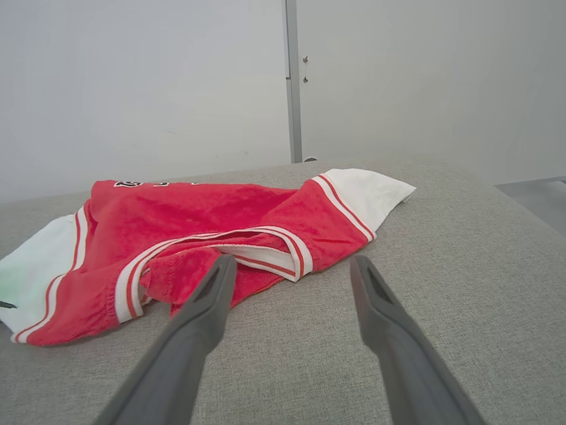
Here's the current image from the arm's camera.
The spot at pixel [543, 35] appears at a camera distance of 63.5 cm.
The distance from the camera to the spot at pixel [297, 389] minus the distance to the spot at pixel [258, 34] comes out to -34.1 cm.
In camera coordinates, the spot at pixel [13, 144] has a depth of 54.5 cm.
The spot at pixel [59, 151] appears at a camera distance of 56.9 cm.
